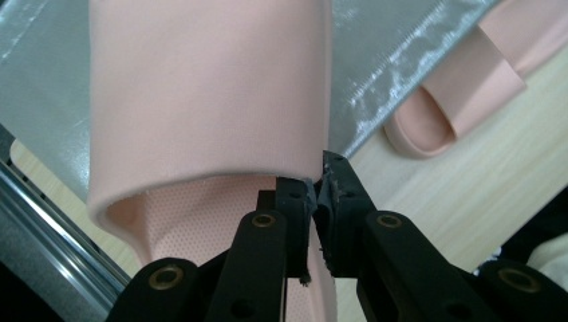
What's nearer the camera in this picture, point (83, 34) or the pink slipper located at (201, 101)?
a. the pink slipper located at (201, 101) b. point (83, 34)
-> a
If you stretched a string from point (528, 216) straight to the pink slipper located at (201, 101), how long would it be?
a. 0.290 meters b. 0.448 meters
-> b
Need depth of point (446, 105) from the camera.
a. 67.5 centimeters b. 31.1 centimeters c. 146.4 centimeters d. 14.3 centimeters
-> b
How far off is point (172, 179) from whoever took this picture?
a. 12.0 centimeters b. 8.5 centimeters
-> b
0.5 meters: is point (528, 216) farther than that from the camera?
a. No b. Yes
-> a
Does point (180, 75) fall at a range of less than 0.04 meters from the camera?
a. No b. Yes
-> a
